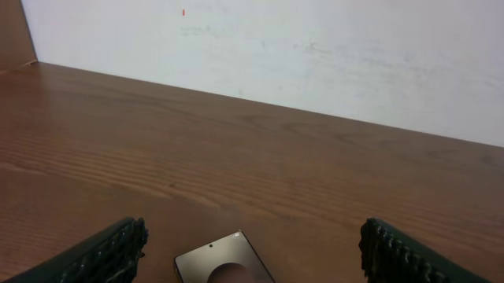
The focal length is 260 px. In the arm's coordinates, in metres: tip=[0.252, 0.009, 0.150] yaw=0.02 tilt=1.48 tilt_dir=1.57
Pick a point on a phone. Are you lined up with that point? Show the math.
Phone: at (224, 262)
Where the gripper would land if it went straight down: below the picture
Offset right in the picture ≈ -0.002 m
Offset up in the picture ≈ 0.085 m
Picture right, in the arm's axes = (cos(yaw), sin(yaw)) = (cos(0.02), sin(0.02)) = (1.000, 0.020)
Picture up, in the arm's axes = (-sin(yaw), cos(yaw)) = (-0.020, 1.000)
Move = offset right × picture right + offset up × picture up = -0.002 × (1.000, 0.020) + 0.085 × (-0.020, 1.000) = (-0.004, 0.085) m
New position = tip + move = (0.252, 0.009) + (-0.004, 0.085) = (0.248, 0.094) m
Length of the move = √((-0.004)² + 0.085²) = 0.085 m
Lined up (within 0.02 m)? 0.085 ≥ 0.02, so no
